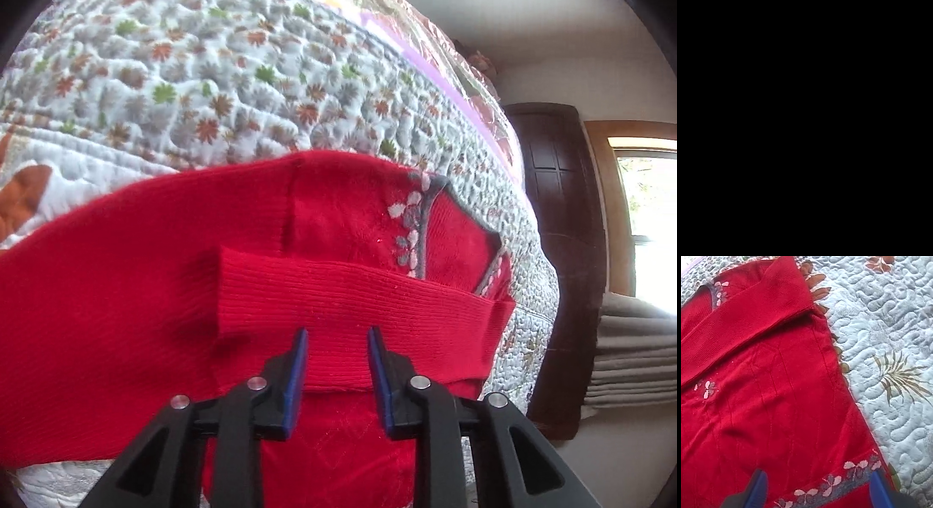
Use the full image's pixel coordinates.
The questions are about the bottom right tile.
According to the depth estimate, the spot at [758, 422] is 32.4 centimeters from the camera.
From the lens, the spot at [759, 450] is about 31.1 centimeters away.
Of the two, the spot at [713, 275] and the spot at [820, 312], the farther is the spot at [713, 275].
